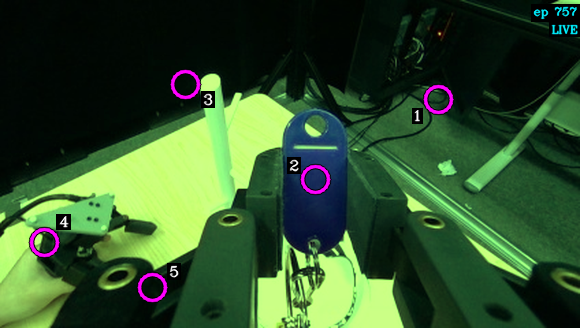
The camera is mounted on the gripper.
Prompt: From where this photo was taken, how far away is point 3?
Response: Approx. 146 cm

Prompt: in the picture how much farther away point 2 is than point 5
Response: Approx. 5 cm

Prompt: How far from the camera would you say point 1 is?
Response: Approx. 179 cm

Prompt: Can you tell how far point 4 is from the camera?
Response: Approx. 33 cm

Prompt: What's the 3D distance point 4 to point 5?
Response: Approx. 37 cm

